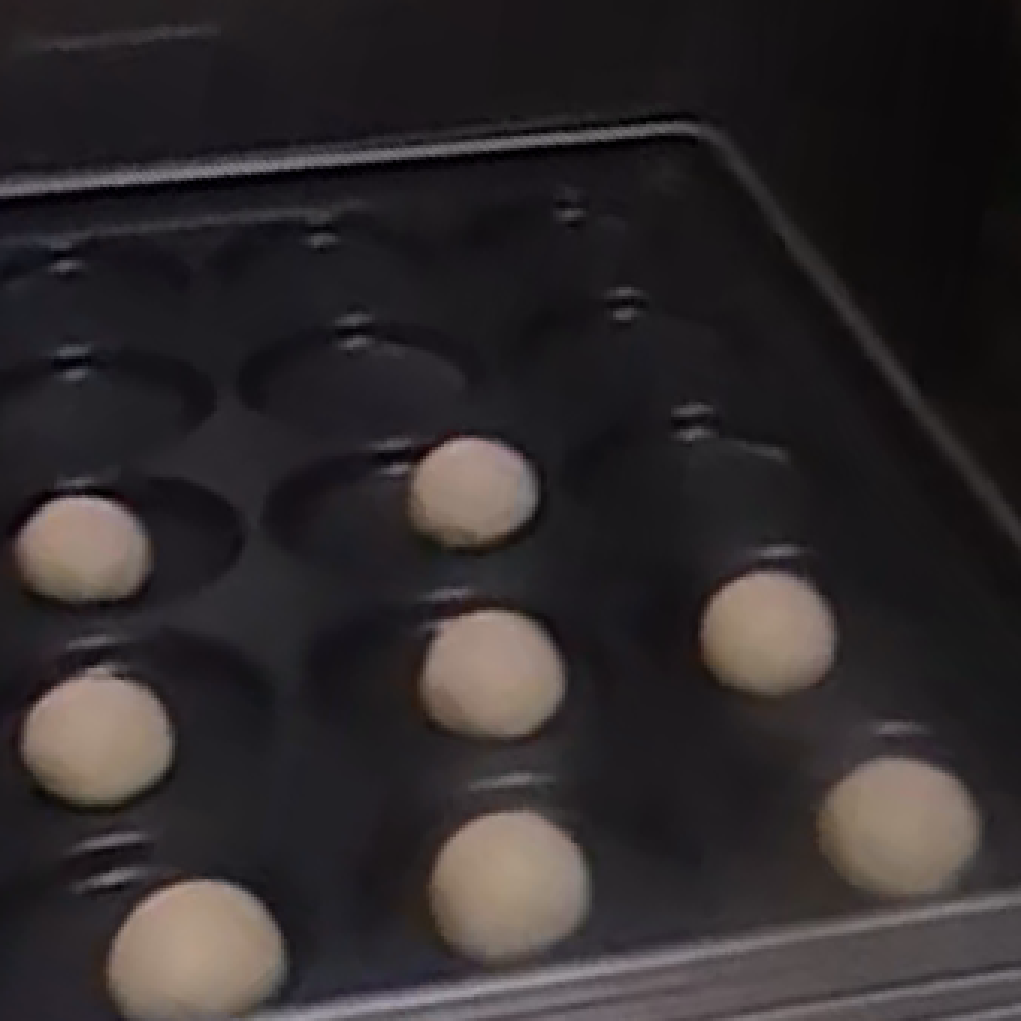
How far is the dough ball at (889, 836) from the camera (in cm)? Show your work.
Edge pixels: (816, 827), (982, 827)
Physical size ≈ 5.1 cm
Size in the image = 982 - 816 = 166 px
Focal length ≈ 2250 px
Distance = focal length × physical size / size in the image = 2250 × 5.1 / 166 = 69.1 cm
